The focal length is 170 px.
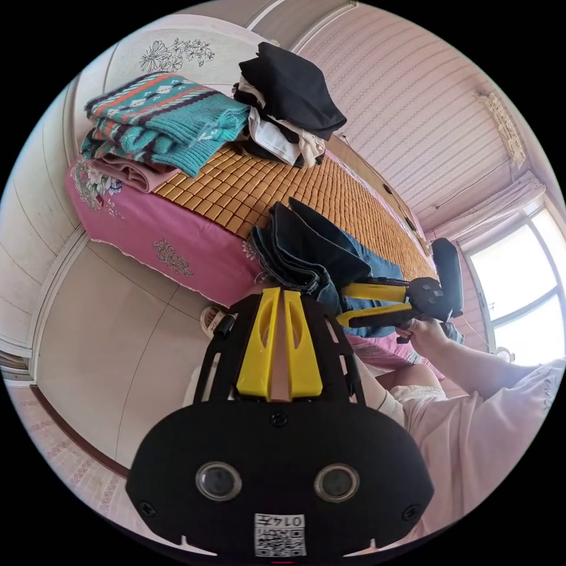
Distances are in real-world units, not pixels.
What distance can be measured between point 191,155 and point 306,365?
429 millimetres

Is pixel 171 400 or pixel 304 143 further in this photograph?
pixel 171 400

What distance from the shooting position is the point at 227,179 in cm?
41.3

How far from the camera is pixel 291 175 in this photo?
583 mm

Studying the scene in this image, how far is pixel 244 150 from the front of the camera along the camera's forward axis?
0.469 meters

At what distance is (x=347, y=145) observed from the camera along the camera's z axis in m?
1.563

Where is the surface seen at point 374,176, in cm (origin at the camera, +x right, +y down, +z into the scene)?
(101.1, -128.9, 150.1)

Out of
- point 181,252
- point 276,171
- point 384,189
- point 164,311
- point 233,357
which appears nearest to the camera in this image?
point 233,357

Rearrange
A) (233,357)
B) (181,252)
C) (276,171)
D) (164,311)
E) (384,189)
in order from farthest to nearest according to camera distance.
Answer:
(384,189) → (164,311) → (276,171) → (181,252) → (233,357)

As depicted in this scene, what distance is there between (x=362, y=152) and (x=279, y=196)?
2.331 m

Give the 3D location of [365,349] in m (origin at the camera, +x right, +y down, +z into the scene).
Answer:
(0.329, 0.253, 0.616)

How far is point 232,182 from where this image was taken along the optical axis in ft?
1.366

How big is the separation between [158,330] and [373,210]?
1460 millimetres

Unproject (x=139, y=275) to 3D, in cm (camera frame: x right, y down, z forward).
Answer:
(-83.4, -7.7, 72.3)

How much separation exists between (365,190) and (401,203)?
4.028 feet

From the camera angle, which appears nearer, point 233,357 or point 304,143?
point 233,357

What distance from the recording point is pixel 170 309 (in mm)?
768

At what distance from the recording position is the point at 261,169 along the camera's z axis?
1.646 ft

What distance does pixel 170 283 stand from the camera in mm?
803

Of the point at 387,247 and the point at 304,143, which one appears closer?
the point at 304,143

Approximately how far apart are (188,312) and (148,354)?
324mm

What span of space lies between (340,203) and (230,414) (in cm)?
84.7

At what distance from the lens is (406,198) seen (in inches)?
80.30
